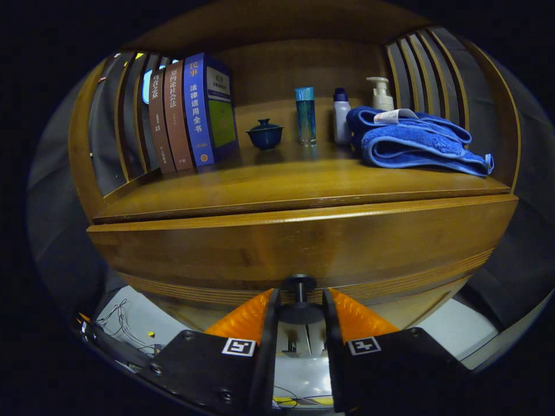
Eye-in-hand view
The closed wooden drawer seen at (298,246) has a depth from the camera of 12.3 cm.
The z-distance from the camera to pixel (452,178) is 12.6 cm.
Pixel (370,153) is at a depth of 16.6 cm.
For pixel (156,152) versus pixel (252,190), the deeper object is pixel (156,152).
From pixel (156,152) to the closed wooden drawer seen at (298,246) it is 33.5 cm.
Looking at pixel (244,344) and pixel (373,169), the one further back is pixel (373,169).
The camera depth at pixel (436,101) is 18.9 cm.
